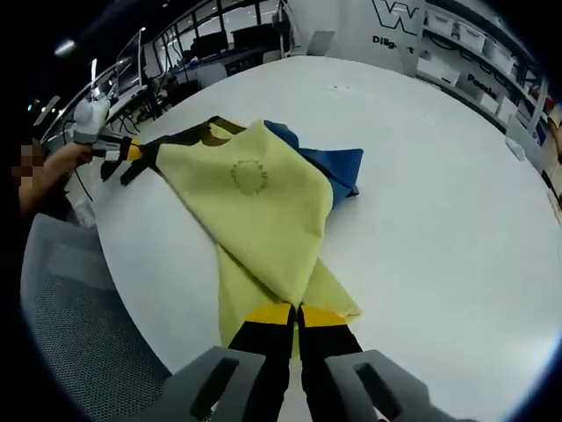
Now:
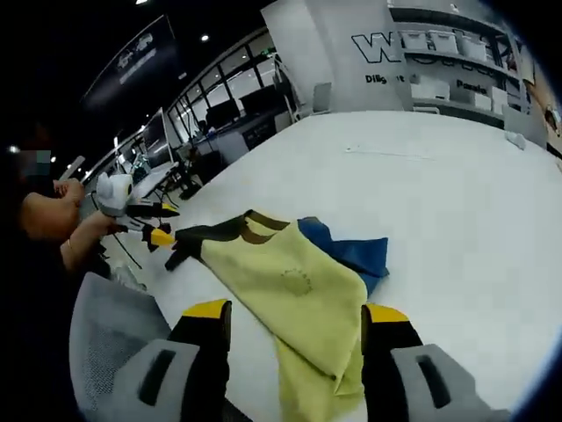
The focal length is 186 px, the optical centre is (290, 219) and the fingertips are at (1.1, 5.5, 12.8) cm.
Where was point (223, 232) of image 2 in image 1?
[183, 138]
